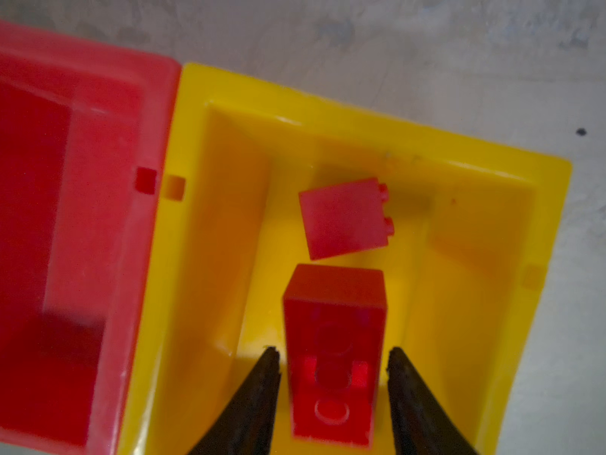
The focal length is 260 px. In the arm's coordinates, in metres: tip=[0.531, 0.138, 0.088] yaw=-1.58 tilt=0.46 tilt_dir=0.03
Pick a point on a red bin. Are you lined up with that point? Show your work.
Red bin: at (38, 264)
Spot straight below the gripper: (330, 371)
Error right in the picture ≈ -0.168 m
Error up in the picture ≈ 0.028 m
Picture right, in the arm's axes = (cos(yaw), sin(yaw)) = (cos(-1.58), sin(-1.58)) = (-0.009, -1.000)
Picture up, in the arm's axes = (-sin(yaw), cos(yaw)) = (1.000, -0.009)
Move = error right × picture right + error up × picture up = -0.168 × (-0.009, -1.000) + 0.028 × (1.000, -0.009) = (0.030, 0.168) m
Goal = tip + move = (0.531, 0.138) + (0.030, 0.168) = (0.561, 0.306) m
Length of the move = √(0.030² + 0.168²) = 0.171 m
Lined up (within 0.02 m)? 0.171 ≥ 0.02, so no
